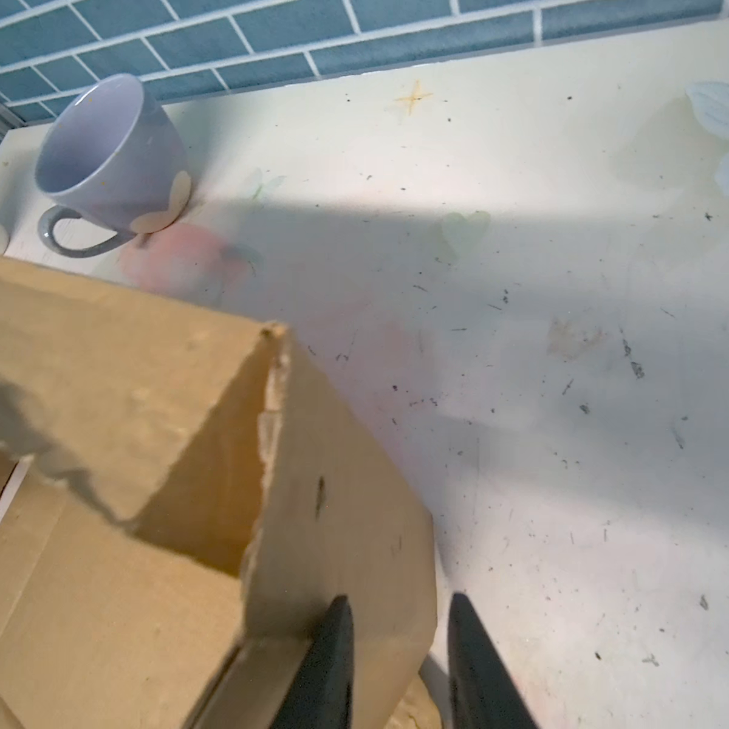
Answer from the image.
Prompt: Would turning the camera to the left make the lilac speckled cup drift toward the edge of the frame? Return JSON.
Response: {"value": "no"}

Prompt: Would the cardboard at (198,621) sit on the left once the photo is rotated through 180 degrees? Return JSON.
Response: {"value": "no"}

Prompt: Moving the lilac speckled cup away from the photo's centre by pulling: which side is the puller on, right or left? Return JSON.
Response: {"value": "left"}

